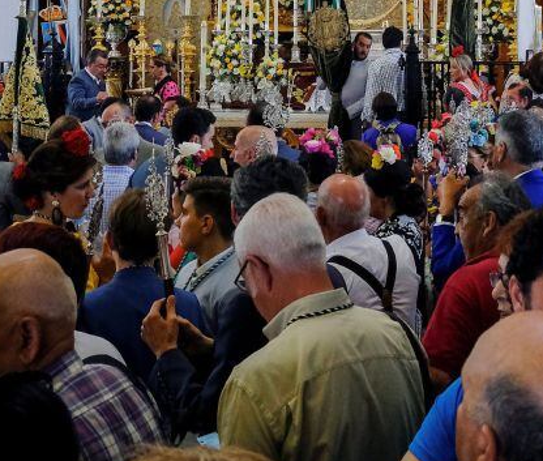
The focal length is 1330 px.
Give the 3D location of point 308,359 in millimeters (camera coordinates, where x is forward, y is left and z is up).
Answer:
(2968, -83, -286)

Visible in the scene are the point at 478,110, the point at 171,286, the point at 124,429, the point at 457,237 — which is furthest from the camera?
the point at 478,110

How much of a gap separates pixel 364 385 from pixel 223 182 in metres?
1.68

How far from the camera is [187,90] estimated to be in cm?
1648

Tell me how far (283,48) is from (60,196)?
454 inches

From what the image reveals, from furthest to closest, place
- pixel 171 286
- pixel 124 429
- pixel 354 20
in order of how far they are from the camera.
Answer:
pixel 354 20 > pixel 171 286 > pixel 124 429

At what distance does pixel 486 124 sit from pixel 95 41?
10.2 metres

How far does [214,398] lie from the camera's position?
329 centimetres

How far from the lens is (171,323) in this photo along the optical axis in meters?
3.44

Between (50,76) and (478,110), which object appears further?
(50,76)

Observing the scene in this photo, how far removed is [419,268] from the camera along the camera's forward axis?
5563 millimetres

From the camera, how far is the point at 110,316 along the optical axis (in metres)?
3.89

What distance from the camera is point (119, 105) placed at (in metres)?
8.24

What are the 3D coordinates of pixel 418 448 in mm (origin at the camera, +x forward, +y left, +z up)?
(2567, -282, -418)

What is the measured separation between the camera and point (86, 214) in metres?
6.15

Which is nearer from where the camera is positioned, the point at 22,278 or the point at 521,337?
the point at 521,337

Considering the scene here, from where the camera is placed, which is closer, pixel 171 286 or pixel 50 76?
pixel 171 286

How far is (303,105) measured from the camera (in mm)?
14155

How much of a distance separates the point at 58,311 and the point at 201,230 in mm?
1534

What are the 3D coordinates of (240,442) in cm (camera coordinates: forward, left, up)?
(290, 7, -46)

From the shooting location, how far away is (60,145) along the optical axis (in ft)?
17.4

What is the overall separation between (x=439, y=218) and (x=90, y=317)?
2180mm

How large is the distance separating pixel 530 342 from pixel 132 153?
4.90 m
